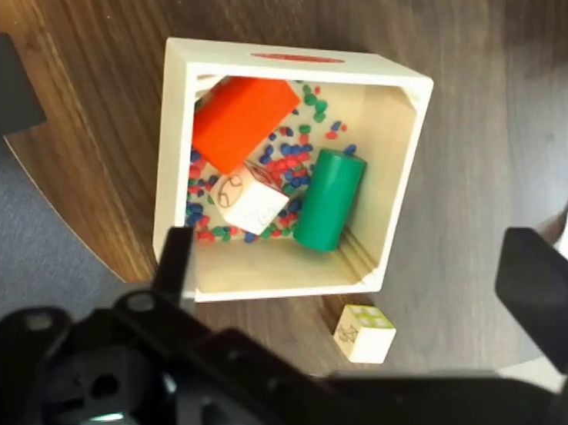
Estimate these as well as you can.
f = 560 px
Give me the range from the camera to the orange-red block. Measure in millimeters. A rough figure will do. ~305 millimeters.
Give me the range from the camera to the box. Measure in millimeters. A rough figure will do. ~328 millimeters.
Give me the range from the camera to the wooden cube. Measure in millimeters. A rough figure will do. ~330 millimeters.
Give me the range from the camera to the green cylinder. Measure in millimeters. A rough figure will do. ~351 millimeters.
How far does the wooden cube at pixel (x=253, y=200) sit from the orange-red block at pixel (x=245, y=120)? Measure in millimeters. A rough figure will do. ~51 millimeters.
Please work out how wide the green cylinder is. Measure in millimeters. A rough figure will do. ~30 millimeters.
